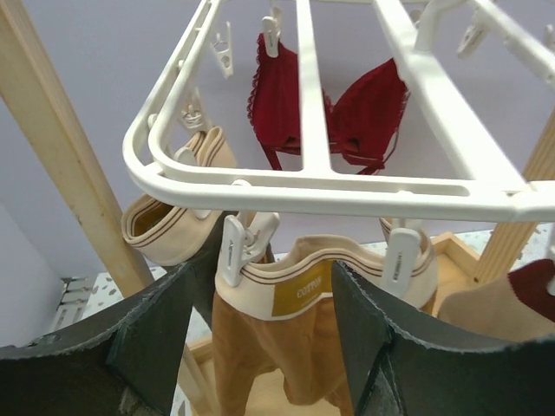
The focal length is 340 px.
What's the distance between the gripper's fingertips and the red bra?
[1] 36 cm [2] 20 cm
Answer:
1
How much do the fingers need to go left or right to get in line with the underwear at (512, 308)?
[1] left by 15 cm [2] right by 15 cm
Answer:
2
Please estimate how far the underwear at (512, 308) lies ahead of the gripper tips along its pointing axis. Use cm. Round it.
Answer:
1 cm
